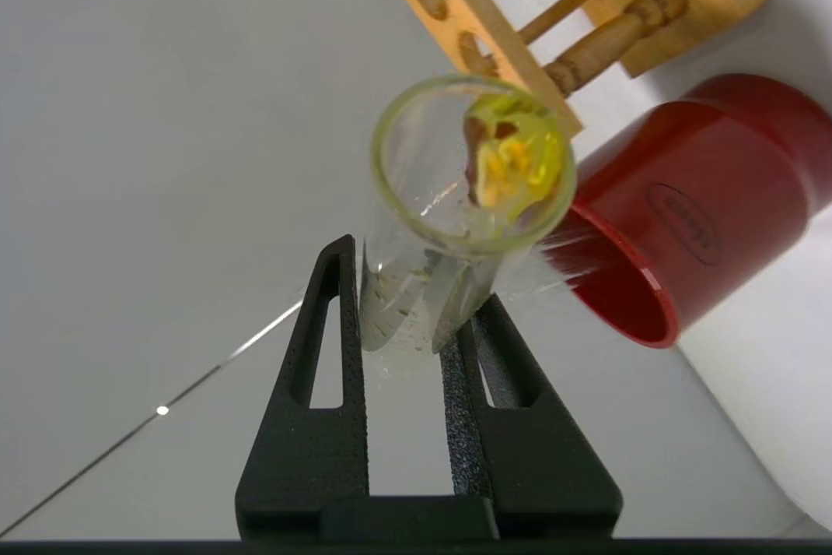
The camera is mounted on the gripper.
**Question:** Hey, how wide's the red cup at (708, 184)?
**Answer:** 7.2 cm

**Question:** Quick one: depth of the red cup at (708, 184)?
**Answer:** 17.7 cm

